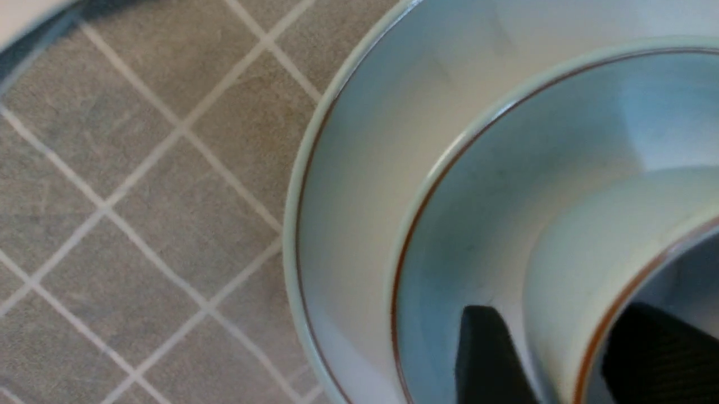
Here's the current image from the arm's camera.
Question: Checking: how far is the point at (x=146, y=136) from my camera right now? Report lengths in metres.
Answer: I'd estimate 0.17 m.

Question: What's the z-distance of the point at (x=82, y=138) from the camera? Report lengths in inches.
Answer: Estimated at 7 in.

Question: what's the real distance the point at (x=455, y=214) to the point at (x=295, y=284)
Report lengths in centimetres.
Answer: The distance is about 5 cm.

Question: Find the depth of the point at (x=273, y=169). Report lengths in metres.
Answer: The depth is 0.17 m.

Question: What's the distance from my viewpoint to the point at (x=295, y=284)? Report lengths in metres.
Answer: Looks like 0.16 m.

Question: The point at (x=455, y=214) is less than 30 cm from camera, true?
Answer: yes

